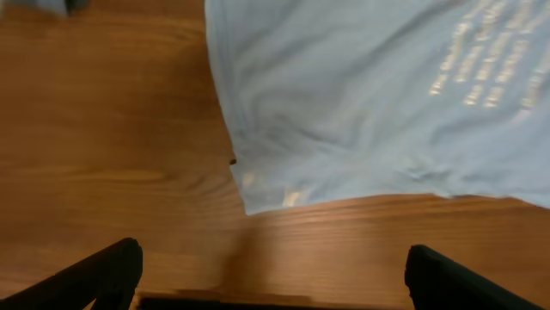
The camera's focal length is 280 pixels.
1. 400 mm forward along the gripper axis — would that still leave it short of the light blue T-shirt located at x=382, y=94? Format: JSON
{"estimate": false}
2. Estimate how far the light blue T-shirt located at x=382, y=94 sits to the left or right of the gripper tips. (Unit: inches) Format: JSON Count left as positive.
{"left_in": -4.3}
